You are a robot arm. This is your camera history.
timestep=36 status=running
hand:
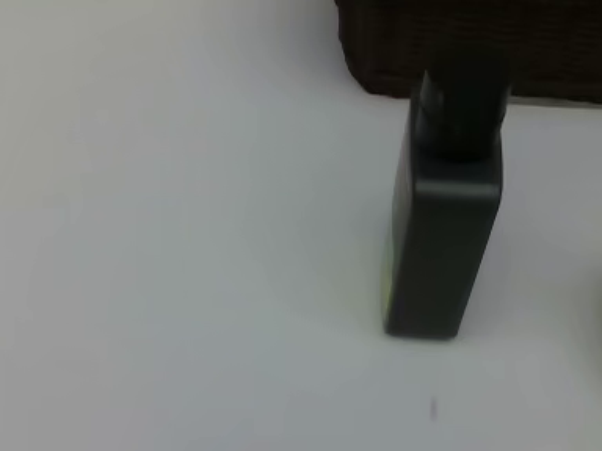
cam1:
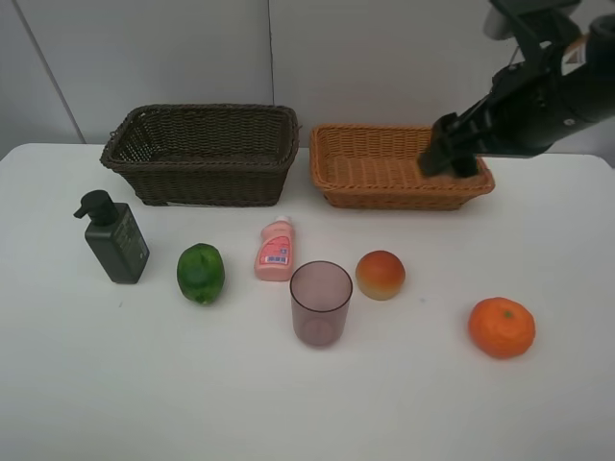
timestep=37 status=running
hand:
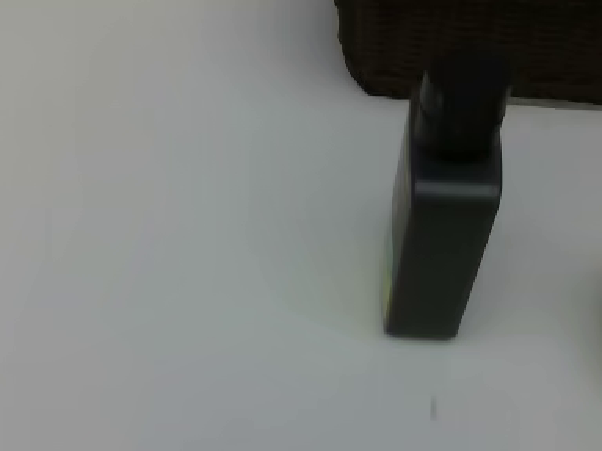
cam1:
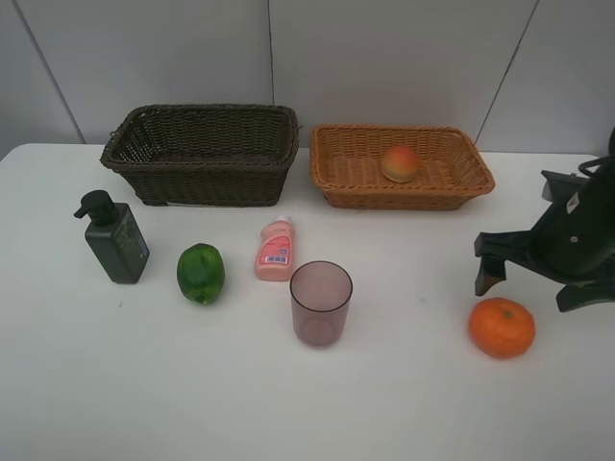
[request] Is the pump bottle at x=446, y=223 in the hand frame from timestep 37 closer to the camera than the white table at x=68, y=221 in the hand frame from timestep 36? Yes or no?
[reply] yes
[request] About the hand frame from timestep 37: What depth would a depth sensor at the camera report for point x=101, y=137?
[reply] 19.7 inches
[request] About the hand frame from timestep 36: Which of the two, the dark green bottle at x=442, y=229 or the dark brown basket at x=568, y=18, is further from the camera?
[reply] the dark brown basket
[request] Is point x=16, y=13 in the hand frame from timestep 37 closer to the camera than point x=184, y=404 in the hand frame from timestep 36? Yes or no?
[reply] no
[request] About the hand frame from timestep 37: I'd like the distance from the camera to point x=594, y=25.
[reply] 18.9 inches
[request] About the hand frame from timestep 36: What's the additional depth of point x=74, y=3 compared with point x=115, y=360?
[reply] 5.9 inches
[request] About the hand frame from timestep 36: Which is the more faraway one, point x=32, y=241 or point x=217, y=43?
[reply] point x=217, y=43
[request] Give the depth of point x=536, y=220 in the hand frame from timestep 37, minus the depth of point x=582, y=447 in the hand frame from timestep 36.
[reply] 3.1 inches
